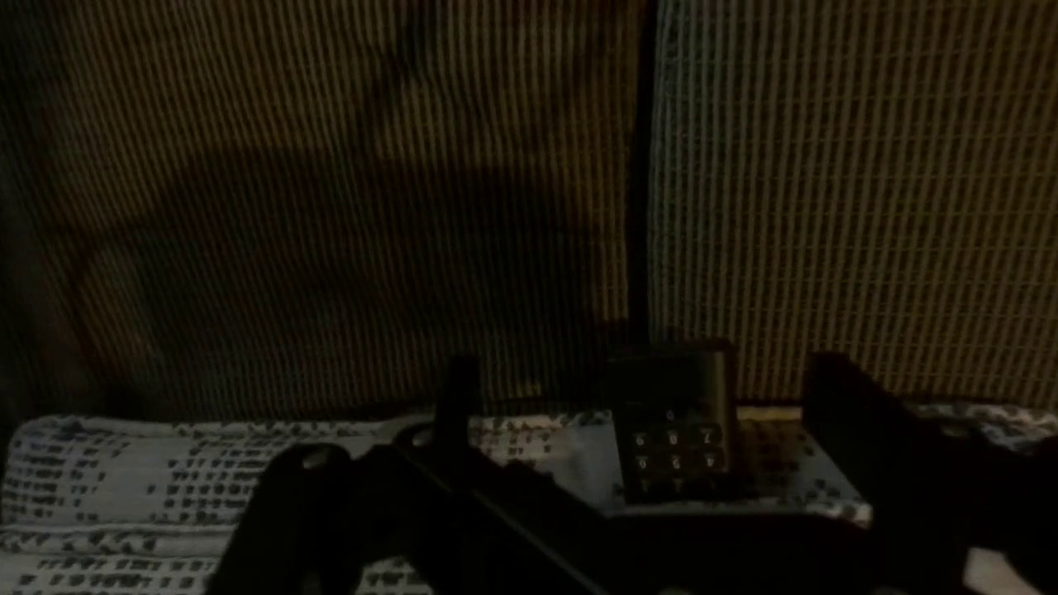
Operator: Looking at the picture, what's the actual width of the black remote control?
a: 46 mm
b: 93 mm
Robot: a
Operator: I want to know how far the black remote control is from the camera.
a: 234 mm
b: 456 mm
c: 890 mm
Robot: a
